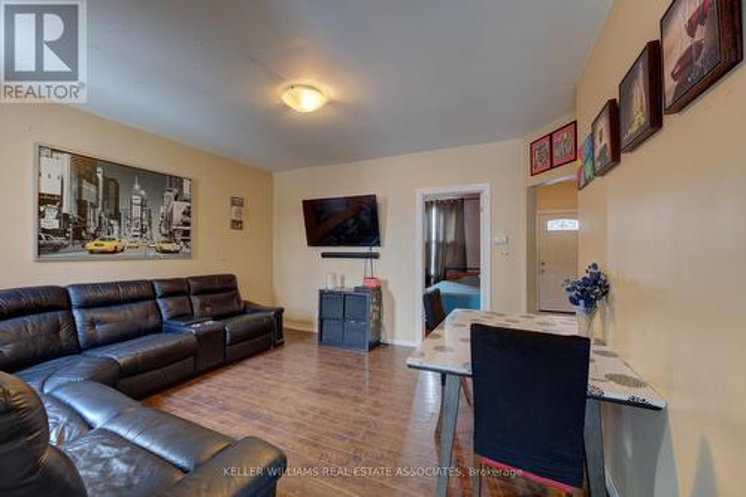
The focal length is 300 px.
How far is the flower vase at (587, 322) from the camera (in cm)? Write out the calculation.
Edge pixels: (585, 307), (586, 337)
Real size ≈ 17.3 cm
Size in the image = √((586 - 585)² + (337 - 307)²) = 30 px
Distance = focal length · real size / size in the image = 300 · 17.3 / 30 = 173.0 cm
